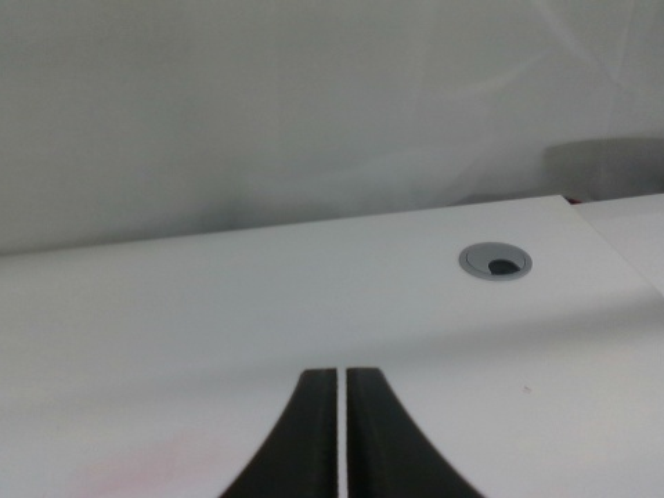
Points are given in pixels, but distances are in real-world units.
For the log: distance between point x=155, y=38 and point x=127, y=242?
Answer:
about 0.189 m
What's the camera depth reading for point x=155, y=38?
Answer:
about 0.500 m
I'd like the distance from the camera to point x=127, y=242.
Answer:
about 0.581 m
point x=544, y=50 or point x=139, y=415 nearer to camera
Answer:
point x=139, y=415
How far is point x=390, y=423 from me, looking through this camera?
Answer:
about 0.094 m
i need the depth for point x=87, y=331
Answer:
about 0.444 m
